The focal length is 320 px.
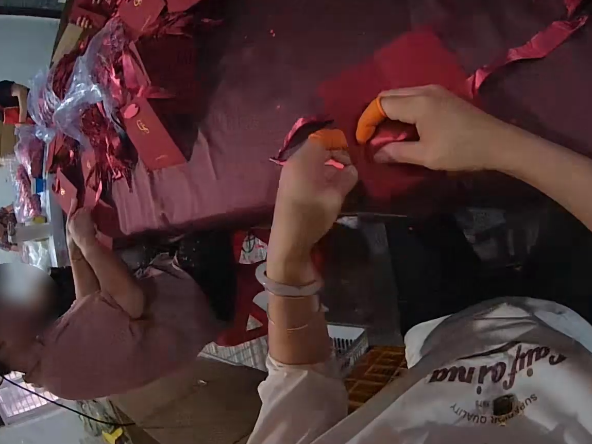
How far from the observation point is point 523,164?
203 millimetres

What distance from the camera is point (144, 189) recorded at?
61.1cm

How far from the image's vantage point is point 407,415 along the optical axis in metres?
0.21

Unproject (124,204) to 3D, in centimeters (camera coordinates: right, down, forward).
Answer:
(-41.4, -4.4, 67.9)

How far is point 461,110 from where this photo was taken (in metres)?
0.21

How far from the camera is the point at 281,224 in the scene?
266 millimetres

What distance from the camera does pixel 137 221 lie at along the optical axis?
641 mm

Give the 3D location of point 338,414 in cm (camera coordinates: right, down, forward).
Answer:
(3.8, 18.8, 26.7)

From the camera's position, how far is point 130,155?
2.036ft

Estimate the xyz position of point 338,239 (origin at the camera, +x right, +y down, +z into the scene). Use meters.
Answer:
(0.162, 0.068, 1.192)

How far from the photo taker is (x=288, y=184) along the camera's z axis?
0.26 metres

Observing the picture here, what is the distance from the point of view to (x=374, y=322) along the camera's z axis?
122.2cm
